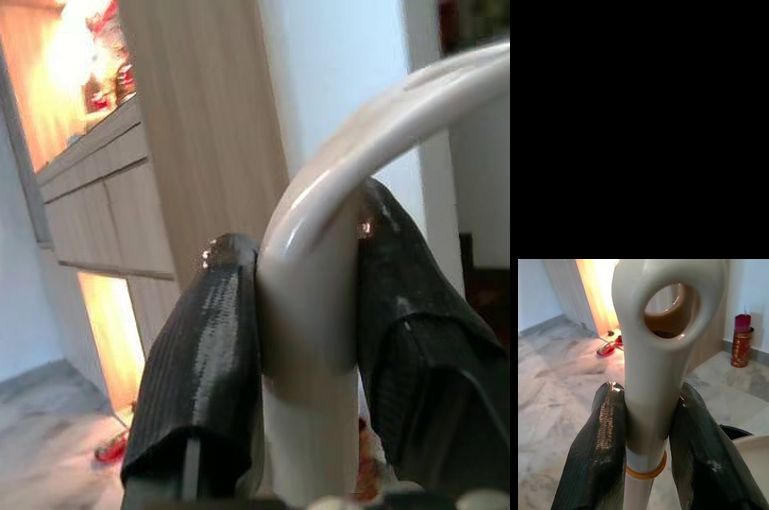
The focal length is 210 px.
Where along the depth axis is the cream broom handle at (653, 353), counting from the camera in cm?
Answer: 6.0 cm
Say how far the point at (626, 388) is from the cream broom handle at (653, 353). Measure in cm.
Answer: 2.2 cm
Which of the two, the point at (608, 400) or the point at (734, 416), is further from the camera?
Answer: the point at (734, 416)
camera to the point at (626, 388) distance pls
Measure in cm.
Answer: 7.7 cm
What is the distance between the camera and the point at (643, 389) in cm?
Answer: 6.8 cm
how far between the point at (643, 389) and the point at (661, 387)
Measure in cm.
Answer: 0.6 cm
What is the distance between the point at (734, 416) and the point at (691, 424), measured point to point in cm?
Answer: 105.6 cm
